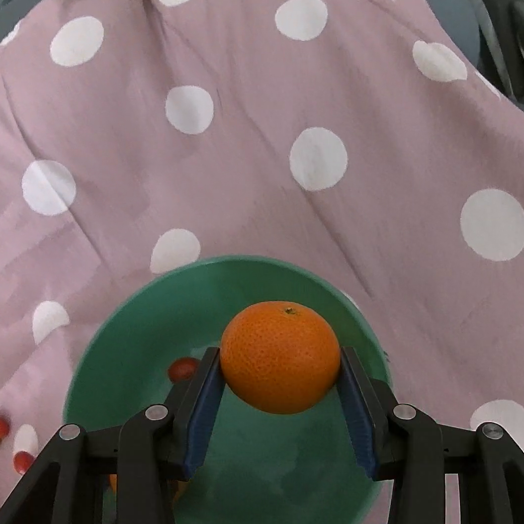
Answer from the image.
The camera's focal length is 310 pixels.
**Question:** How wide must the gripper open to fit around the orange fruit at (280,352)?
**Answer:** 4.2 centimetres

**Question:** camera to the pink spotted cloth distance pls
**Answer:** 30.6 centimetres

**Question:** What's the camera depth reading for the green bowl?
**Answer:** 16.7 centimetres

